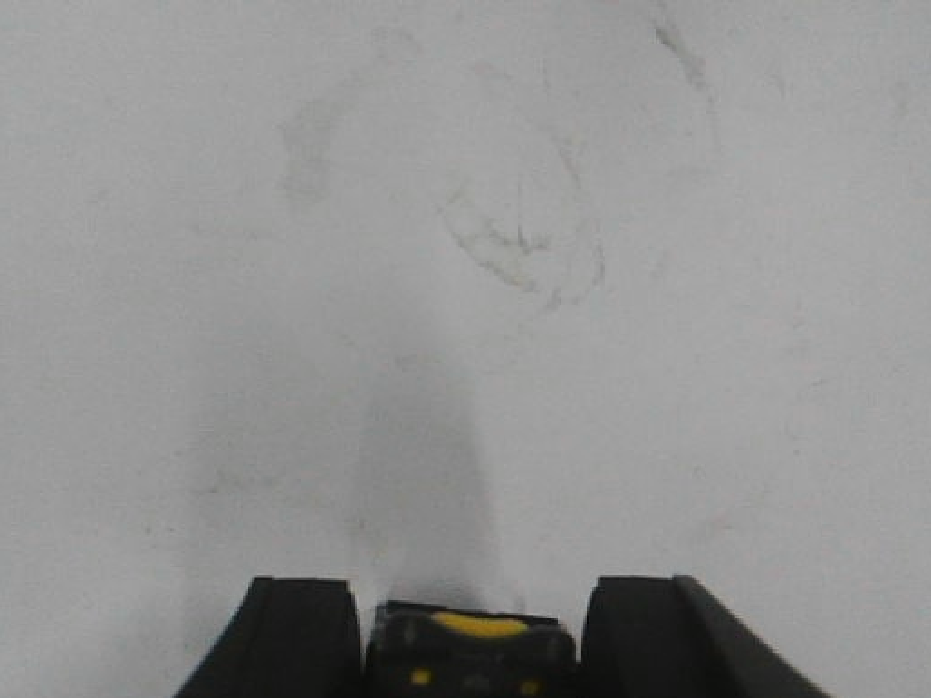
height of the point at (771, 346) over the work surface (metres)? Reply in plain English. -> Its height is 0.000 metres.
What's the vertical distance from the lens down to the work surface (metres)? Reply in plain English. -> The camera is at 0.162 metres.
